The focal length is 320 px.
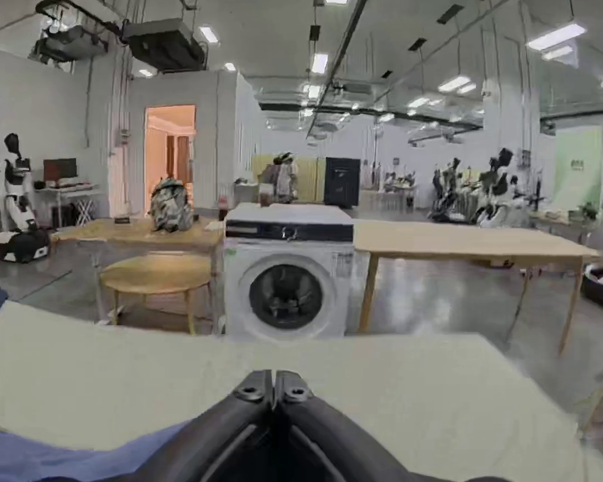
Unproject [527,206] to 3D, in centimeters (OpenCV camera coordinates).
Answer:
(301.2, -43.7, 351.0)

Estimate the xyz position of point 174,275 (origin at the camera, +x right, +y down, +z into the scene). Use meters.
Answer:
(-0.745, 0.208, 1.744)

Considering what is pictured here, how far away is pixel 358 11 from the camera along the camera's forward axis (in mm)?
4030

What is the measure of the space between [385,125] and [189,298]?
23.691ft

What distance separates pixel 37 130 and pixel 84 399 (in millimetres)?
5738

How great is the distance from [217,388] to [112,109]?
635.8 cm

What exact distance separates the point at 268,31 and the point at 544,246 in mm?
8404

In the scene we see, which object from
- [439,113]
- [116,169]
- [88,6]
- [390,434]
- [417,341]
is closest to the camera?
[390,434]

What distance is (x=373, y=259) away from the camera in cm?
150.0

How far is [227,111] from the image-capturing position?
5913 mm

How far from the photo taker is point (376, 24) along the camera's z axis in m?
6.923

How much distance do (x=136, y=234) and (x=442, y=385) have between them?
1.498 meters

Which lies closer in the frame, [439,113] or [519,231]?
[519,231]

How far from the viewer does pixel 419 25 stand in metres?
6.711

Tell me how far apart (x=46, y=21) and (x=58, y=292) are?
5139 millimetres

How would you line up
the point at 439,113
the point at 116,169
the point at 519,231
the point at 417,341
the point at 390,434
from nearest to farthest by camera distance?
1. the point at 390,434
2. the point at 417,341
3. the point at 519,231
4. the point at 116,169
5. the point at 439,113

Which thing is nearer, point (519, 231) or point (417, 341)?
point (417, 341)

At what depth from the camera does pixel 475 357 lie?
0.821 metres

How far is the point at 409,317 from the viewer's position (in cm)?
245.3

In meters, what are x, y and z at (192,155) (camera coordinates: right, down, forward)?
(-2.202, -1.749, 6.010)

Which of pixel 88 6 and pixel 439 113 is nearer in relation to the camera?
pixel 88 6

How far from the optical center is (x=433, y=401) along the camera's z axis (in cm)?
64.3

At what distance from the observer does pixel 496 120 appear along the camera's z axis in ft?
17.862
